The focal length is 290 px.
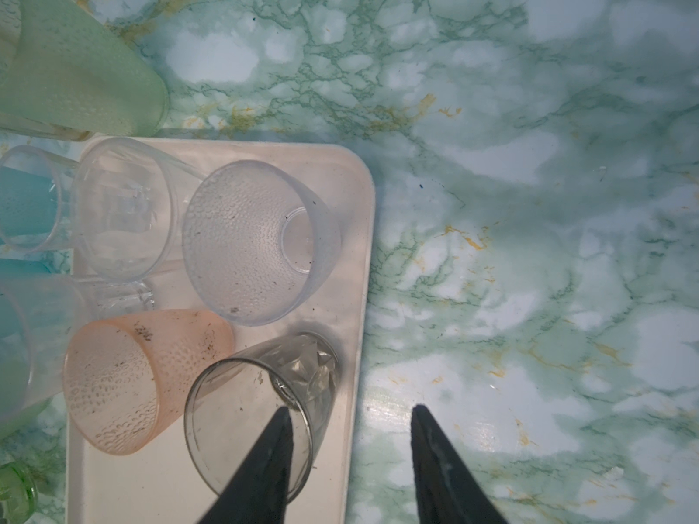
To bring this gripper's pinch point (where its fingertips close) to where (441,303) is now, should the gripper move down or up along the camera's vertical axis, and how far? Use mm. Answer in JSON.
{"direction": "up", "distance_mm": 22}

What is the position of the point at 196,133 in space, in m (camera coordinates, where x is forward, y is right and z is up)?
(0.239, -0.126, 0.100)

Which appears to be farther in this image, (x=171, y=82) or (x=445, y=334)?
(x=171, y=82)

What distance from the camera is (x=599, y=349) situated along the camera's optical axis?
0.581 ft

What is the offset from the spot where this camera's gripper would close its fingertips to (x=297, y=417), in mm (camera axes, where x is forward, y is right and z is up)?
(44, -23, -20)

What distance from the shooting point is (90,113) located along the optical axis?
0.20m

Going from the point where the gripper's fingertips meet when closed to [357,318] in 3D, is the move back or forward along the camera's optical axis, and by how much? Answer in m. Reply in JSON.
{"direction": "forward", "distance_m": 0.114}

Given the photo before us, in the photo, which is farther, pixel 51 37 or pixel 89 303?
pixel 89 303

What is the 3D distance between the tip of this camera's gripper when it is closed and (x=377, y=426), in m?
0.14

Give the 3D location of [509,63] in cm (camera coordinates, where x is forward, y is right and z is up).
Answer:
(17.8, 9.8, 11.5)

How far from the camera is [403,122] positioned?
0.642 ft

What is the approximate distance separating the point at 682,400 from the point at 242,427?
25.9 centimetres

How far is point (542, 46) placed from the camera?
0.17m

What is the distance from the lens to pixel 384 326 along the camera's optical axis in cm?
20.9

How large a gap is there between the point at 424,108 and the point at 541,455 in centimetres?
22.2

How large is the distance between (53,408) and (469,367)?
1.314ft

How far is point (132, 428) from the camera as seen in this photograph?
0.608 ft

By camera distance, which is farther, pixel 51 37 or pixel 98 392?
pixel 98 392

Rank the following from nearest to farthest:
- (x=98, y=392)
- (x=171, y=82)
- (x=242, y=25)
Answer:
(x=98, y=392)
(x=242, y=25)
(x=171, y=82)

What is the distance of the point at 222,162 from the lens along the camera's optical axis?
8.99 inches

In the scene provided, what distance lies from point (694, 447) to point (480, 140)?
20.7cm

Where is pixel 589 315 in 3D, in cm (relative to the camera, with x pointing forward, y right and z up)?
(17.7, 14.4, -3.0)

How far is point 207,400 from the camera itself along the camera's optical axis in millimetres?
168

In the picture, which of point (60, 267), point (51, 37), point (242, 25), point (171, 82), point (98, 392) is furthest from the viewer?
point (60, 267)

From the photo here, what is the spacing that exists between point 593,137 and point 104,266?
0.29 meters

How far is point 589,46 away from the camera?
167 millimetres

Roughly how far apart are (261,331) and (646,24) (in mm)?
302
